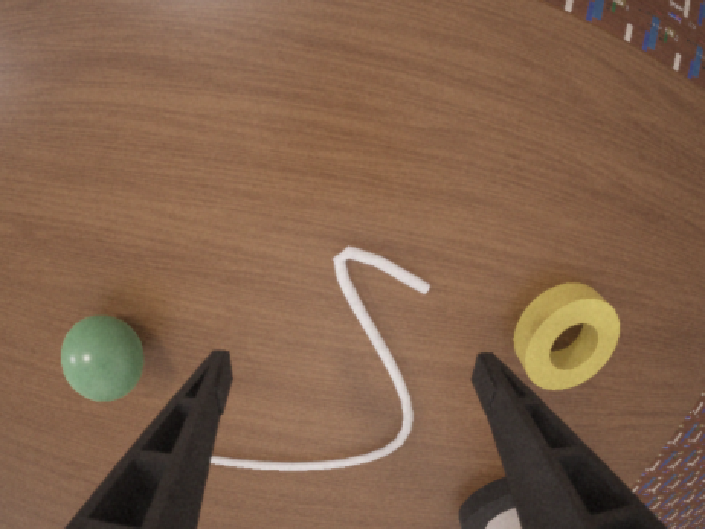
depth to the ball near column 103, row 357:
18cm
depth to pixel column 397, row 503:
29cm
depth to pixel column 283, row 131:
18cm
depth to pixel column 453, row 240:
20cm
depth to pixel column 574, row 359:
22cm
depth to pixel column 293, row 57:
17cm
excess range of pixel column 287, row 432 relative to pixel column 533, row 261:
5cm
